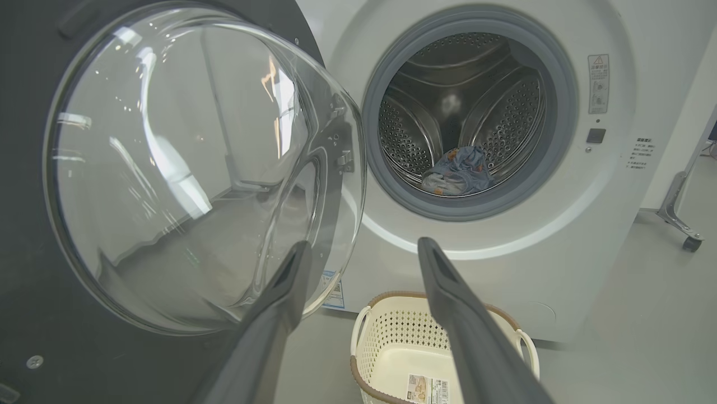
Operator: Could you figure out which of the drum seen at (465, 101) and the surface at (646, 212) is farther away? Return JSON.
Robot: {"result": "surface at (646, 212)"}
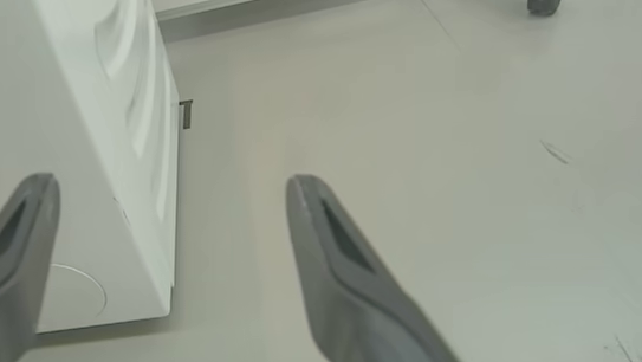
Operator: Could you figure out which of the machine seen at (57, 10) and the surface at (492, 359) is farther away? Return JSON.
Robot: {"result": "surface at (492, 359)"}
